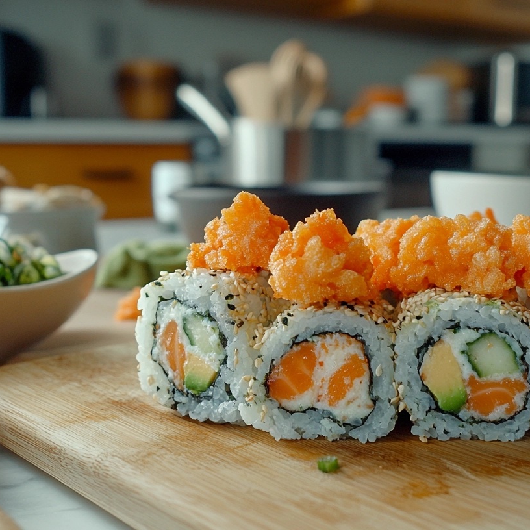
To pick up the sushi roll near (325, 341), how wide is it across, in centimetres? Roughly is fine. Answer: About 4 cm.
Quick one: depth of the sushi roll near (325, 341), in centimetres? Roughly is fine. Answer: About 34 cm.
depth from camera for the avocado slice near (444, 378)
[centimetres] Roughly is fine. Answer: About 34 cm.
